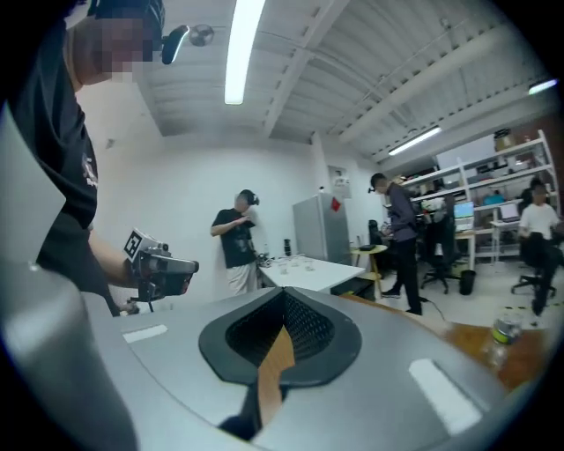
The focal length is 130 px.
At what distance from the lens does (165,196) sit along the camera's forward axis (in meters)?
1.35

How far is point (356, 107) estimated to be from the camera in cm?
160.3

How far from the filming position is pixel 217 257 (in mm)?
1519

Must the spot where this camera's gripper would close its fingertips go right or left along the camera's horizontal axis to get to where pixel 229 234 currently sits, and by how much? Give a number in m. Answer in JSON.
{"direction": "left", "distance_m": 0.559}

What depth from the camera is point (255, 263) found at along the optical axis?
4.664ft

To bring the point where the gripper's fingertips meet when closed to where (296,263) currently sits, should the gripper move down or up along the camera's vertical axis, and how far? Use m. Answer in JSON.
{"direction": "down", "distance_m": 0.373}

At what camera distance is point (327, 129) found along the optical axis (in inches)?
85.20

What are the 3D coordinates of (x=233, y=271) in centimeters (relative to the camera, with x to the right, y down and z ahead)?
(-50.9, 50.1, 118.9)

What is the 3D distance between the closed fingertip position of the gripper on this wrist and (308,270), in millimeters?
1026

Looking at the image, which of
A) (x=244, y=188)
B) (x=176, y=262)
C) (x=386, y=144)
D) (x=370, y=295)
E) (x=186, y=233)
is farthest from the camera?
(x=386, y=144)

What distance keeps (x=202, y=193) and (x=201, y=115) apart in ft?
3.91

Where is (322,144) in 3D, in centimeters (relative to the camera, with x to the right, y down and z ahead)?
(64.9, -136.1, 214.9)

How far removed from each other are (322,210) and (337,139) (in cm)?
190.5

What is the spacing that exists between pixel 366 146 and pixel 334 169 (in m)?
1.56

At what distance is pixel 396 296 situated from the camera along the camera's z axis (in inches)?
52.10

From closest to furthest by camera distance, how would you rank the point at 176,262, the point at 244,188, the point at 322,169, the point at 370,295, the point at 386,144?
1. the point at 176,262
2. the point at 370,295
3. the point at 244,188
4. the point at 322,169
5. the point at 386,144

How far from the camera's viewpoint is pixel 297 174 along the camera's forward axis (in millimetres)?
2113

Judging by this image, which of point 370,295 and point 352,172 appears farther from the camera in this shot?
point 352,172

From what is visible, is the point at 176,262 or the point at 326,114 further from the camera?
the point at 326,114

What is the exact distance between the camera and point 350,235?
7.024 ft

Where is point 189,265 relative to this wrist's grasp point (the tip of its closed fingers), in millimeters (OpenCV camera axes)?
(-182, 36, 113)

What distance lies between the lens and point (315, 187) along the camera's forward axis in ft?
7.26

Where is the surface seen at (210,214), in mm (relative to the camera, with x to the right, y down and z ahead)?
(-961, -71, 1558)

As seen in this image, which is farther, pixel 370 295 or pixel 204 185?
pixel 204 185

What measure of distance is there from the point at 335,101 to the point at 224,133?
1757mm

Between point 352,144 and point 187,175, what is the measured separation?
330.8 cm

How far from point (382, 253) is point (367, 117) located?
257.7 centimetres
